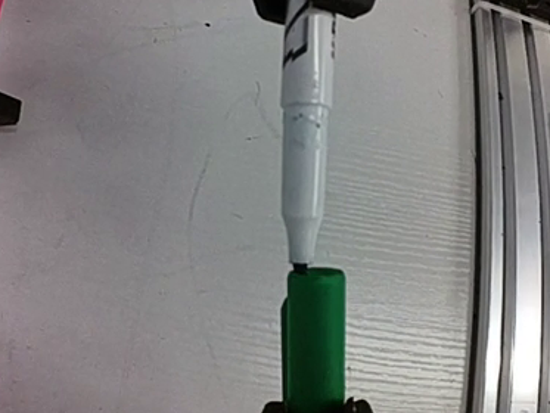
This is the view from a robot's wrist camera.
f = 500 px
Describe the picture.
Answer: A white marker with a dark tip points down at the top of a green cap, above a pale, scuffed surface with a silver metal rail on the right.
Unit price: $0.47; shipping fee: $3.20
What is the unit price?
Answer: $0.47
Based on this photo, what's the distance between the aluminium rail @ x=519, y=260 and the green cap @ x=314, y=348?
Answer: 243 millimetres
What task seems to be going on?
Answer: A marker and its cap seem to be being put together or pulled apart.
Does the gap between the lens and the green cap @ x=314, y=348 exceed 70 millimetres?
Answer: Yes
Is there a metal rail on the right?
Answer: Yes, a silver metal rail runs along the right side.
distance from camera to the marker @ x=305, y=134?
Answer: 90 millimetres
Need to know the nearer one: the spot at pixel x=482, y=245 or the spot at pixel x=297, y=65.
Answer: The spot at pixel x=297, y=65
